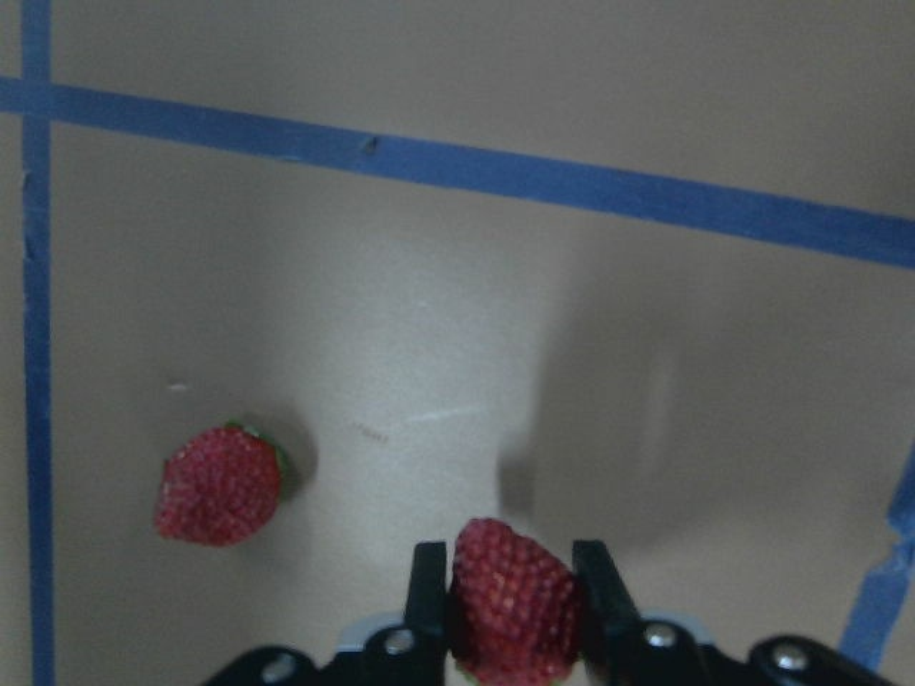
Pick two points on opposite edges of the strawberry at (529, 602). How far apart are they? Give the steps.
True size ≈ 2.5 cm
Endpoints: (458, 602), (581, 602)
Size in the image = 581 − 458 = 123 px
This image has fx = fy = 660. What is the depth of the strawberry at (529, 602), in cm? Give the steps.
Distance = focal length × true size / size in the image = 660 × 2.5 / 123 = 13.4 cm
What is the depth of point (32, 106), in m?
0.183
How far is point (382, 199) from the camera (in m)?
0.162
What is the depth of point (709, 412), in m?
0.153
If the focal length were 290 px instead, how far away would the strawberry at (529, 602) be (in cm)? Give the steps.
Distance = focal length × true size / size in the image = 290 × 2.5 / 123 = 5.9 cm
